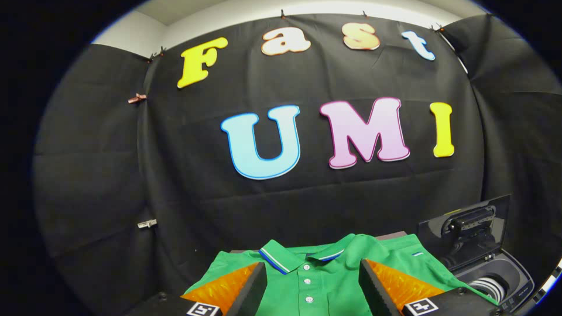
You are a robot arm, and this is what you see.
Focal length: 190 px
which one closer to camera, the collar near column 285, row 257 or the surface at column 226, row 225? The collar near column 285, row 257
